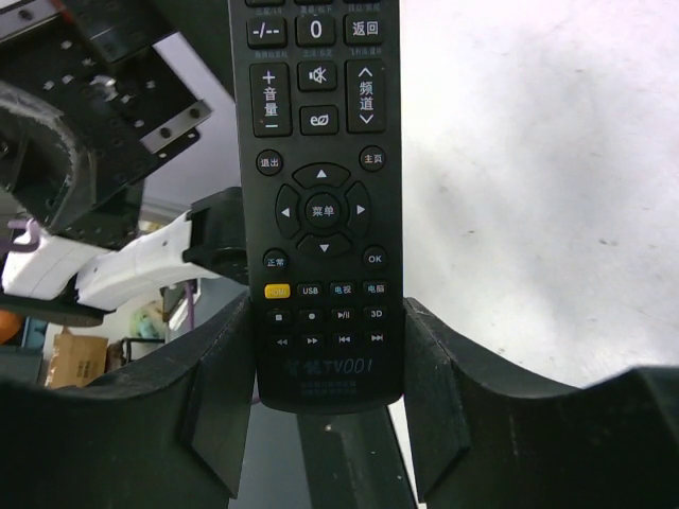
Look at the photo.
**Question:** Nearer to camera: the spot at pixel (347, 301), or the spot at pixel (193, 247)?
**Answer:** Should be the spot at pixel (347, 301).

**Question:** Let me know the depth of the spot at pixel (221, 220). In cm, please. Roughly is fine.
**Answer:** I'd say 41 centimetres.

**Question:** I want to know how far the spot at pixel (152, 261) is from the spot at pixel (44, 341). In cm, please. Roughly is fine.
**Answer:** roughly 229 centimetres

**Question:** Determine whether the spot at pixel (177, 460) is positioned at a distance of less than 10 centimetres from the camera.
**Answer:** Yes

